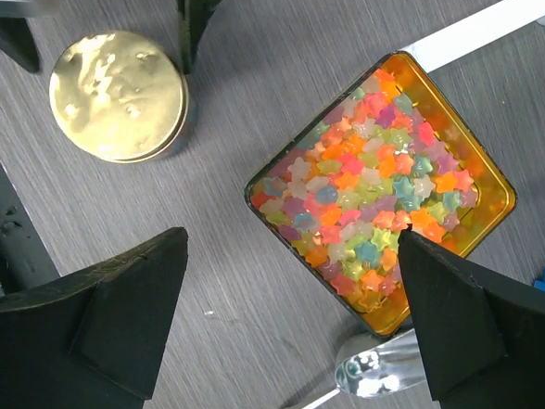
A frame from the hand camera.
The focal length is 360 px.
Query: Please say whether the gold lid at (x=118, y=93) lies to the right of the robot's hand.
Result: No
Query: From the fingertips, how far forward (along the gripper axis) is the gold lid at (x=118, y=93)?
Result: Approximately 0.114 metres
